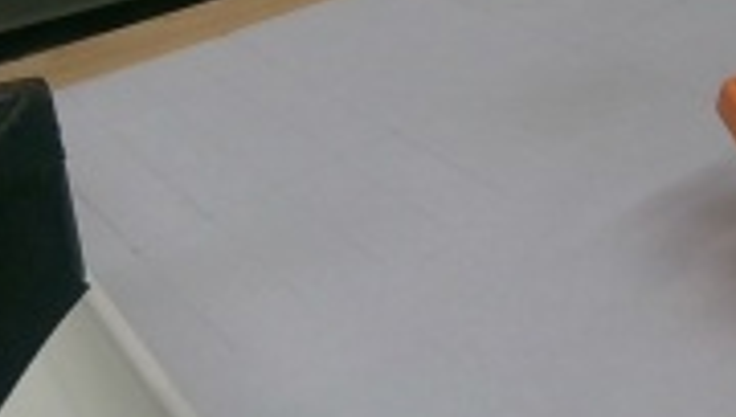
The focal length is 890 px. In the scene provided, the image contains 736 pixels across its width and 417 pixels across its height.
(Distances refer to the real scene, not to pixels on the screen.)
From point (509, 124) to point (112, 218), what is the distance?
6.59 inches

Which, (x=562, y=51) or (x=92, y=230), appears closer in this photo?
(x=92, y=230)

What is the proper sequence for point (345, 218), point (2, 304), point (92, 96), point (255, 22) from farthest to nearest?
point (255, 22)
point (92, 96)
point (345, 218)
point (2, 304)

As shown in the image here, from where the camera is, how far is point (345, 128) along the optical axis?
1.297ft

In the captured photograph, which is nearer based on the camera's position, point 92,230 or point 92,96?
point 92,230

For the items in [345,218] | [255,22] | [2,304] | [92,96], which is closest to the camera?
[2,304]

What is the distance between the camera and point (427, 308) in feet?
0.954

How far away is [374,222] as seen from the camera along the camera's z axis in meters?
0.334

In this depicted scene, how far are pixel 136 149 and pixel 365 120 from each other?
9.9 centimetres

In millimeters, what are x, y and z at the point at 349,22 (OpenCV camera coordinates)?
(-9, -104, 495)

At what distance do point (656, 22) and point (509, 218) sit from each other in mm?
202

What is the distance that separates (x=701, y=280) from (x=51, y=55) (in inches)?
15.58

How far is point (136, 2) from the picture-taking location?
73.21 inches

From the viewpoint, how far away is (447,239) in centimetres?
32.0

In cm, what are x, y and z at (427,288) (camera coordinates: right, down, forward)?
(2.1, 2.7, 30.0)

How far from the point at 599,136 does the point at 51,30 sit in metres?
1.613

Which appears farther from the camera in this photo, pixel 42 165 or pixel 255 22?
pixel 255 22

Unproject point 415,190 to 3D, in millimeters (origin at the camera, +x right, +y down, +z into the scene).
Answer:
(20, -8, 349)

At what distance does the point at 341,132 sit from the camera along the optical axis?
15.39 inches

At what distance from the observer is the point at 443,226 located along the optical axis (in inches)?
12.87

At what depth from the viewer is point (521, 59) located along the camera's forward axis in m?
0.439

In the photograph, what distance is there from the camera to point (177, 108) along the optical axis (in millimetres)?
424

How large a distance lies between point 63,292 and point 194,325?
0.699ft
